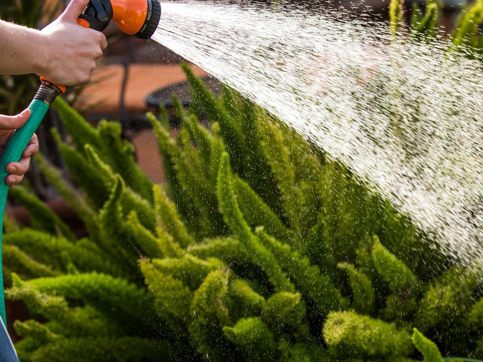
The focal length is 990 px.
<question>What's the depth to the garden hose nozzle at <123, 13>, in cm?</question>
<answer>126.2 cm.</answer>
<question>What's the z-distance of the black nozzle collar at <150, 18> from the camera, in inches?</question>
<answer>50.2 in.</answer>
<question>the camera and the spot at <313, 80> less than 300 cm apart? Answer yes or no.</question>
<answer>Yes.</answer>
